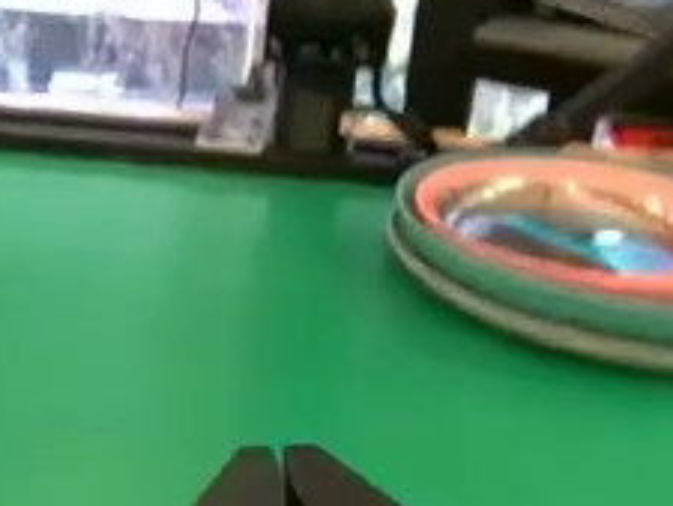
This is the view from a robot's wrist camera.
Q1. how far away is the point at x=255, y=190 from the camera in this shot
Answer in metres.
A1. Roughly 0.688 m from the viewpoint.

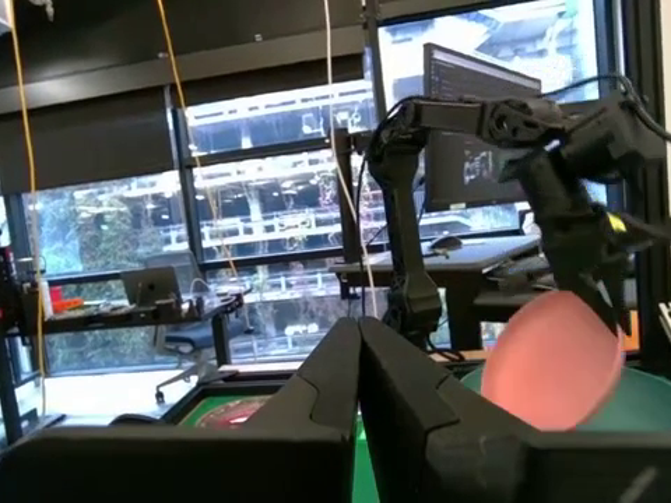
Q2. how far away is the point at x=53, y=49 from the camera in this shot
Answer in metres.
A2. Roughly 2.945 m from the viewpoint.

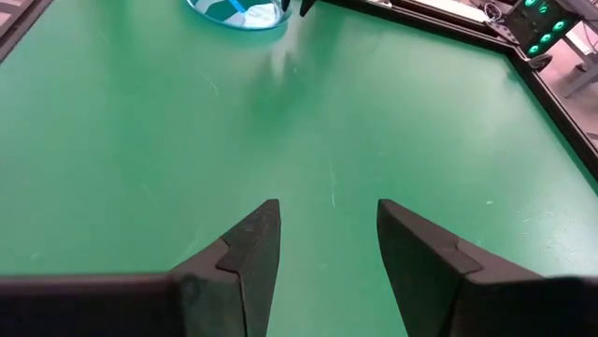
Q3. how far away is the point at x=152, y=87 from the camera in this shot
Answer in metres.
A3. Roughly 0.289 m from the viewpoint.

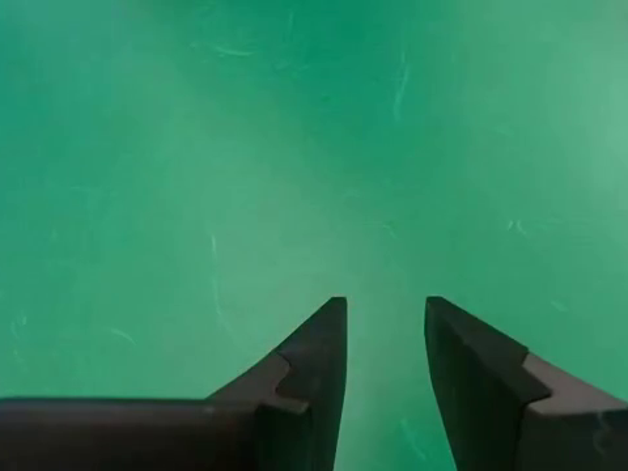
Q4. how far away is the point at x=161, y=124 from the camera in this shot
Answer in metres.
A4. Roughly 0.265 m from the viewpoint.

